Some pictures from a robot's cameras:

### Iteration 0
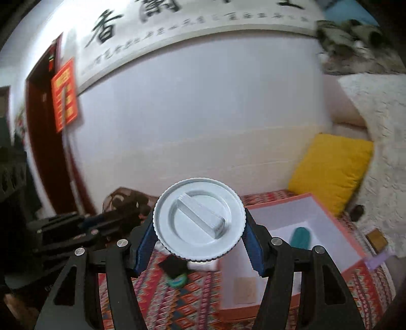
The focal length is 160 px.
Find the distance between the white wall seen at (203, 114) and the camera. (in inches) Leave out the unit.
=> 28
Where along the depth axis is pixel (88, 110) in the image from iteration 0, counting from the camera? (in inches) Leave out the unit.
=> 30

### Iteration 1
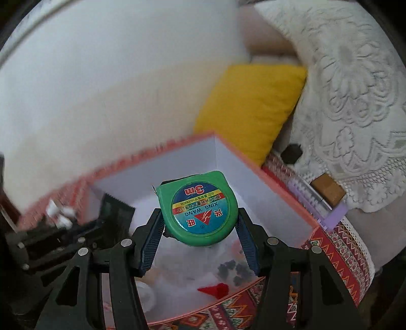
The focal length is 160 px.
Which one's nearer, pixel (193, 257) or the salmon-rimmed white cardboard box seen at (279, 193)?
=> salmon-rimmed white cardboard box seen at (279, 193)
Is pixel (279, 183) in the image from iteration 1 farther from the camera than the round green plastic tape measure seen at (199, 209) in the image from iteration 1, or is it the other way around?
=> pixel (279, 183) in the image from iteration 1
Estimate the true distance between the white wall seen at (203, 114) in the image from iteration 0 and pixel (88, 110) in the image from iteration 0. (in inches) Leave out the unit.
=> 30
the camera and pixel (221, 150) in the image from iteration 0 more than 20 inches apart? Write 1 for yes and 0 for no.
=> 1
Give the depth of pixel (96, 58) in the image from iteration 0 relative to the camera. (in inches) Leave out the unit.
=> 25
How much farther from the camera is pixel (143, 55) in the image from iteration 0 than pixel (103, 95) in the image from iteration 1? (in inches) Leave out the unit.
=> 6
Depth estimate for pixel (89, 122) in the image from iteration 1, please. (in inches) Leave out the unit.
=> 20
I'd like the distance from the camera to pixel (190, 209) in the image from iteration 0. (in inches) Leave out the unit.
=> 4
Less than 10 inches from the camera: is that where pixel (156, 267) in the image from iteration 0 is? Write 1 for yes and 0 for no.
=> 0
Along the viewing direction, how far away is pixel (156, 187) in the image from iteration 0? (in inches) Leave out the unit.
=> 34
